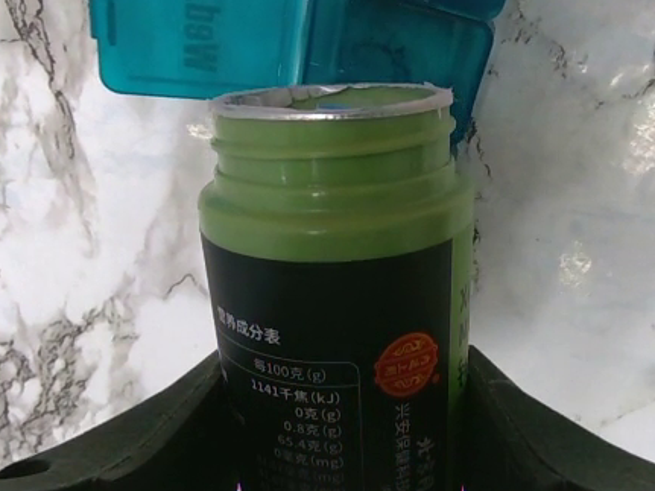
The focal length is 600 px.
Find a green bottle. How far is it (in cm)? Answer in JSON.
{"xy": [336, 205], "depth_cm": 9.1}
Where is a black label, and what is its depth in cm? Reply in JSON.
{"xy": [333, 347], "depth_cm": 9.7}
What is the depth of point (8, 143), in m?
0.186
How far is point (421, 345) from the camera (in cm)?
10.1
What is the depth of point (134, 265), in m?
0.202
